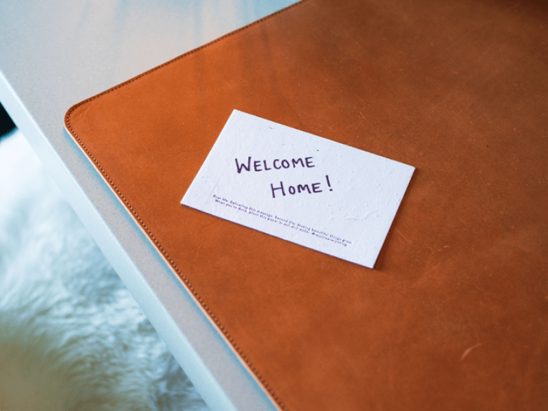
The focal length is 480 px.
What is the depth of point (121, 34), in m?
0.28
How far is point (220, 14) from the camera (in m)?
0.29
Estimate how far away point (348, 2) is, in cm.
28.9
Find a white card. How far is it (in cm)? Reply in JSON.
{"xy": [300, 188], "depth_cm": 23.2}
